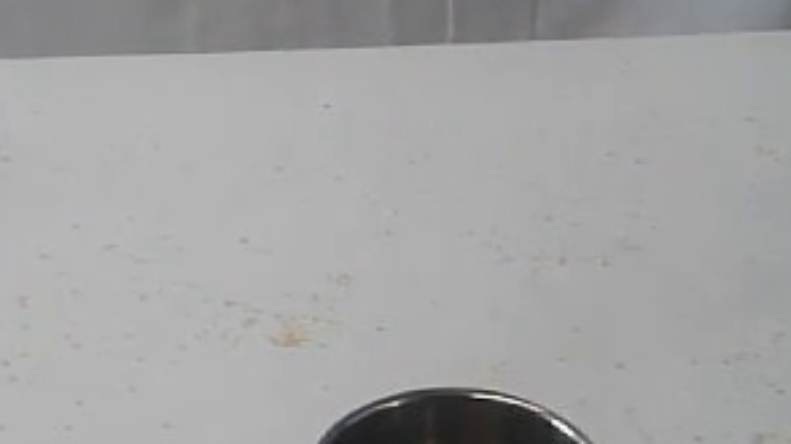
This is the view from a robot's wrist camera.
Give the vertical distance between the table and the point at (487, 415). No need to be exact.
69 millimeters

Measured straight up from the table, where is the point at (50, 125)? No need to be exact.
0 millimeters

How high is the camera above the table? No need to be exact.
257 millimeters

